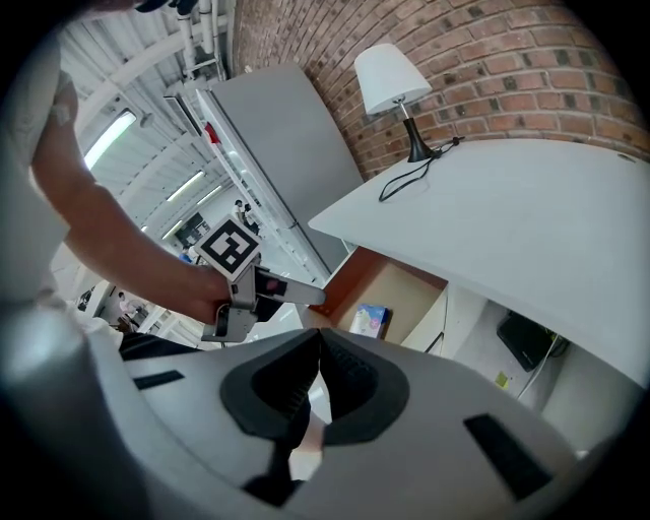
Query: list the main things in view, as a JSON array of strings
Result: ["table lamp", "white desk", "open drawer", "brick wall", "black cable", "person's arm", "black-and-white square marker", "gripper jaws", "ceiling lights"]
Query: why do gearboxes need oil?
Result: Oil reduces friction and wear between the gear teeth and carries heat away.
Query: How much distance separates the camera from the box near column 371, row 321? Give it in inches.
Result: roughly 14.8 inches
Query: Report the depth value at the spot at pixel column 232, row 148. Give it in inches.
Result: roughly 23.0 inches
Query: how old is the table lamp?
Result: Can't tell the lamp's age from a photo.
Query: Is it the spot at pixel column 184, row 281 or the spot at pixel column 338, row 129 that's farther from the camera?
Result: the spot at pixel column 338, row 129
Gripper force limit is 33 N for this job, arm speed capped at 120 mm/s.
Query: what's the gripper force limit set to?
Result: 33 N
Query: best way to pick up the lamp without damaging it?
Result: Grip it by the dark base or stem rather than the shade, and keep the cord from snagging.
